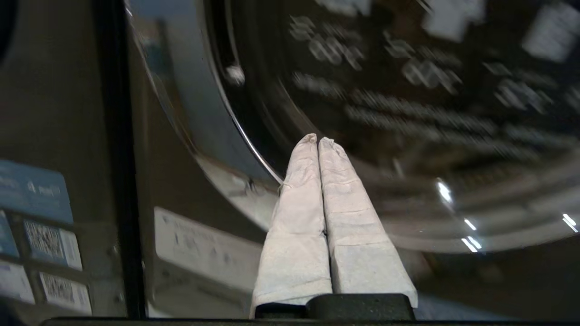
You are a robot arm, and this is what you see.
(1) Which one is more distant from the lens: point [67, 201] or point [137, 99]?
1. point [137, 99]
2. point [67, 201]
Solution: 2
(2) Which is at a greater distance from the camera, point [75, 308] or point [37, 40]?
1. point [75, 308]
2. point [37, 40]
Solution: 1
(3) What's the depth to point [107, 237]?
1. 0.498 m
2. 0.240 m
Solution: 1
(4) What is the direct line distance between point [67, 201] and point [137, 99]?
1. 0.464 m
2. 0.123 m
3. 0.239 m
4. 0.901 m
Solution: 3
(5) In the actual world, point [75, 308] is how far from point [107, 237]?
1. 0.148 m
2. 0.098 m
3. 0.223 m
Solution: 3
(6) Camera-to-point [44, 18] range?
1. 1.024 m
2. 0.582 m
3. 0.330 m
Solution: 3
